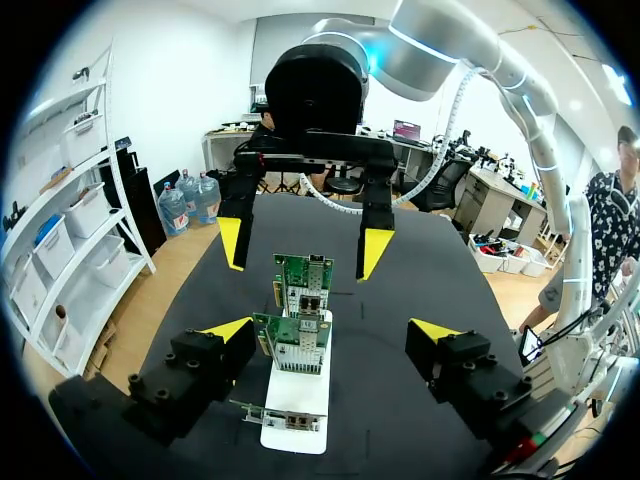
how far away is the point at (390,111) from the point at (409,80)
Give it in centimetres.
278.1 centimeters.
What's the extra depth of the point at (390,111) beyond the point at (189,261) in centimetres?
96.2 centimeters.
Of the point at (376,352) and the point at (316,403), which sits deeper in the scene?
The point at (376,352).
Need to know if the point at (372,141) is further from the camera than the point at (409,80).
No.
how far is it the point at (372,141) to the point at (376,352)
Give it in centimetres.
28.5 centimeters.
